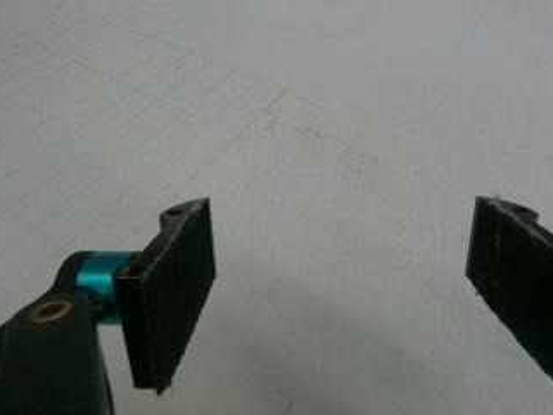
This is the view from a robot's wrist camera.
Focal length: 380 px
### Depth-wise, the spot at (351,156) or the spot at (422,395): which comes first?
The spot at (422,395) is the nearer one.

### Estimate the camera's range to the spot at (477,242).
About 9.3 centimeters from the camera.

### Please determine how far apart the spot at (488,336) and the spot at (351,156) are.
roughly 10.1 centimeters

### Now determine: the spot at (334,298) or the spot at (266,94), which is farther from the camera?
The spot at (266,94) is deeper.

### Seen from the camera, which is farther off, the spot at (280,197) or the spot at (488,336)?
The spot at (280,197) lies farther out.

### how far is the spot at (280,197) from the spot at (334,298) in real life
Just about 5.4 centimeters.

### What's the straight distance from the spot at (266,94) over to the spot at (422,395)?
About 17.4 centimeters.

